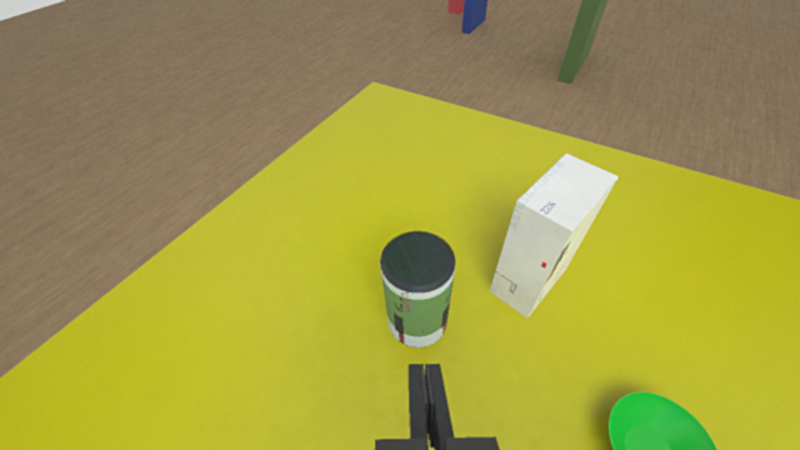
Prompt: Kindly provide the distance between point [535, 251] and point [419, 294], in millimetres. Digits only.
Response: 118

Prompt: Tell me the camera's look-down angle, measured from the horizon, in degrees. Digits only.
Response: 49

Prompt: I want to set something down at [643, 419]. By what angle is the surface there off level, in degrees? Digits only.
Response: 43

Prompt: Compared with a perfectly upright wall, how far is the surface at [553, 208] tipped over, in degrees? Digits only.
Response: 90

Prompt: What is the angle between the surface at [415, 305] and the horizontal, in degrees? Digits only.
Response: 90

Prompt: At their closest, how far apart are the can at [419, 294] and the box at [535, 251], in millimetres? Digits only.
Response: 60

